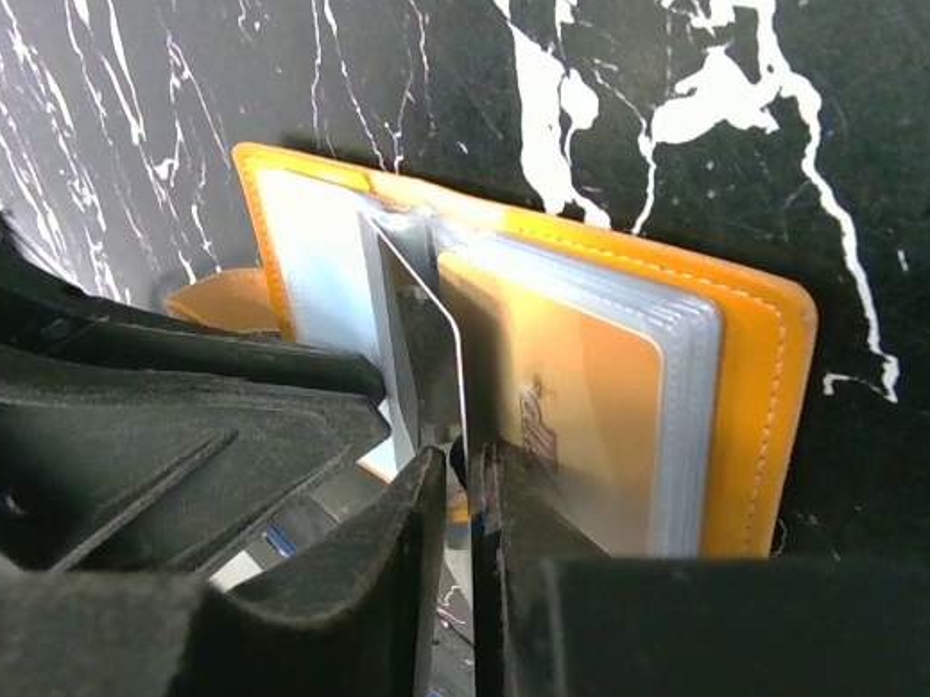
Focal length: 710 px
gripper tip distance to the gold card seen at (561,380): 3.6 centimetres
